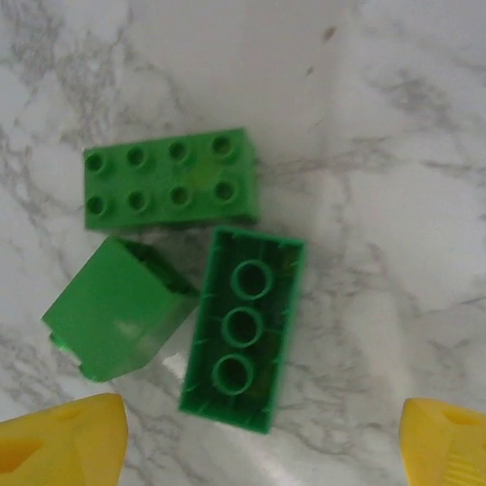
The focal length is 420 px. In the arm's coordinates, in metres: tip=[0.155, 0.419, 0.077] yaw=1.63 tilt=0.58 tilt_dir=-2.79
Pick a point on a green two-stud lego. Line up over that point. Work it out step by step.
Green two-stud lego: at (127, 299)
Where the gripper would land: (295, 376)
Gap right in the image ≈ -0.051 m
Gap up in the image ≈ 0.028 m
Image right, in the arm's axes = (cos(yaw), sin(yaw)) = (cos(1.63), sin(1.63)) = (-0.059, 0.998)
Image up, in the arm's axes = (-sin(yaw), cos(yaw)) = (-0.998, -0.059)
Move = gap right * image right + gap up * image up = -0.051 * (-0.059, 0.998) + 0.028 * (-0.998, -0.059) = (-0.025, -0.053) m
Goal = tip + move = (0.155, 0.419) + (-0.025, -0.053) = (0.130, 0.366) m
Distance to move = sqrt((-0.025)^2 + (-0.053)^2) = 0.059 m
Lined up already (within 0.02 m)? 0.059 >= 0.02, so no
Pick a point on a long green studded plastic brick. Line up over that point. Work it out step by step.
Long green studded plastic brick: at (195, 177)
Where the gripper would land: (295, 376)
Gap right in the image ≈ -0.033 m
Gap up in the image ≈ 0.071 m
Image right, in the arm's axes = (cos(yaw), sin(yaw)) = (cos(1.63), sin(1.63)) = (-0.059, 0.998)
Image up, in the arm's axes = (-sin(yaw), cos(yaw)) = (-0.998, -0.059)
Move = gap right * image right + gap up * image up = -0.033 * (-0.059, 0.998) + 0.071 * (-0.998, -0.059) = (-0.069, -0.037) m
Goal = tip + move = (0.155, 0.419) + (-0.069, -0.037) = (0.086, 0.382) m
Distance to move = sqrt((-0.069)^2 + (-0.037)^2) = 0.078 m
Lined up already (within 0.02 m)? 0.078 >= 0.02, so no
